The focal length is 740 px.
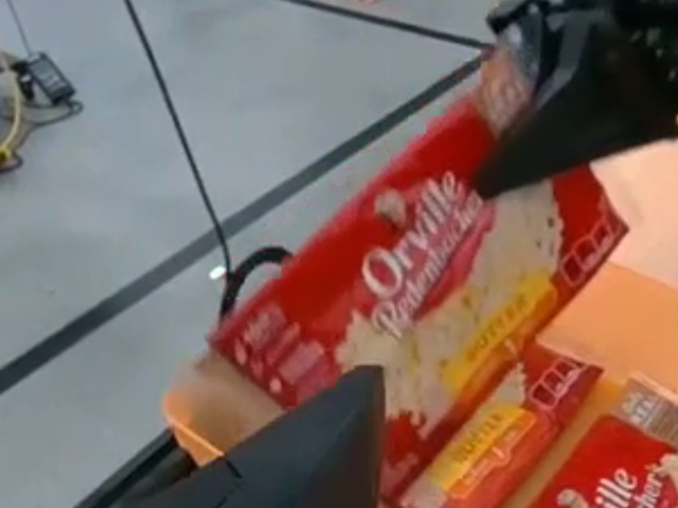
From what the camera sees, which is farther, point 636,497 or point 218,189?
point 218,189

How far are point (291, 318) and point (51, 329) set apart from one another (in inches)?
66.02

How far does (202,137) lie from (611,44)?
226.8cm

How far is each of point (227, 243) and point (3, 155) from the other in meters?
0.935

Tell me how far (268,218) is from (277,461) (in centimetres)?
197.4

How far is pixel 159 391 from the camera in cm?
159.8

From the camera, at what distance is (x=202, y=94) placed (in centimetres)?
267.9

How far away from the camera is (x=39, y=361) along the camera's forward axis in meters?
1.724

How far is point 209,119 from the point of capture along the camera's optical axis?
2534 mm

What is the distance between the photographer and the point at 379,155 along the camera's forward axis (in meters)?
2.233

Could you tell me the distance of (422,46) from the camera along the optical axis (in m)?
2.821

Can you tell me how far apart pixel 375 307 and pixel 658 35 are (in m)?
0.140

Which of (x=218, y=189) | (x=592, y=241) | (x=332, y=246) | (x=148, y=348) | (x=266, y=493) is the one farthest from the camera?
(x=218, y=189)

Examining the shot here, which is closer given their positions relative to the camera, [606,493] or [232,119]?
[606,493]

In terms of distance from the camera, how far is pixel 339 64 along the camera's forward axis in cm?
276.3

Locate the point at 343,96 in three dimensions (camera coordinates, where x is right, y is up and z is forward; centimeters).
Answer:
(2.5, 53.6, 255.9)

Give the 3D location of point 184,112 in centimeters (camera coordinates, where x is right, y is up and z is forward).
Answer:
(-49.7, 46.9, 258.3)

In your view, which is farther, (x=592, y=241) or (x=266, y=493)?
(x=592, y=241)

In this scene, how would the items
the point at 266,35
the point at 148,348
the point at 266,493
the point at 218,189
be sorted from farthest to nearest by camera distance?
the point at 266,35, the point at 218,189, the point at 148,348, the point at 266,493

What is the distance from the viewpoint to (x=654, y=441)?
31.0 cm

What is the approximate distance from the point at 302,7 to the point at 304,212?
60.44 inches

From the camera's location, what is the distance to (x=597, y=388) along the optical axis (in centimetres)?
34.6

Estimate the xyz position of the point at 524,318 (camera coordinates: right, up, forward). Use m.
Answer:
(0.077, -0.027, 0.295)
